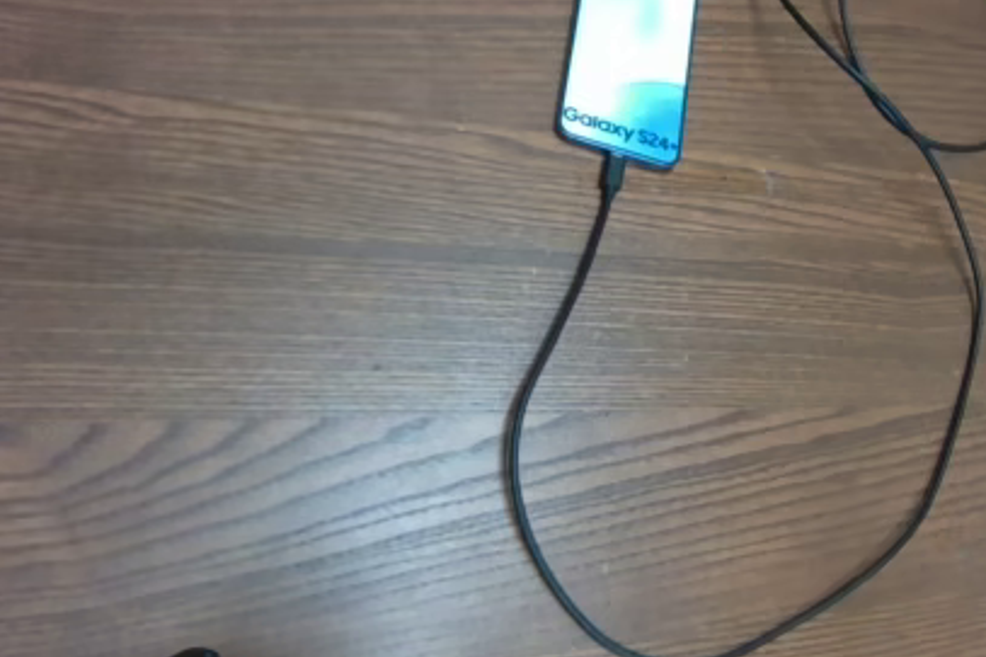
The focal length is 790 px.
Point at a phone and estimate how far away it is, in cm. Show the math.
Position in the image: (635, 32)
Edges: (569, 60), (689, 73)
Apparent size = √((689 - 569)² + (73 - 60)²) = 121 px
Actual size ≈ 7.5 cm
Depth = focal length × actual size / apparent size = 790 × 7.5 / 121 = 49.0 cm
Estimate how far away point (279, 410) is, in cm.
36.7
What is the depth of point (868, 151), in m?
0.53
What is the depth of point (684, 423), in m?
0.44
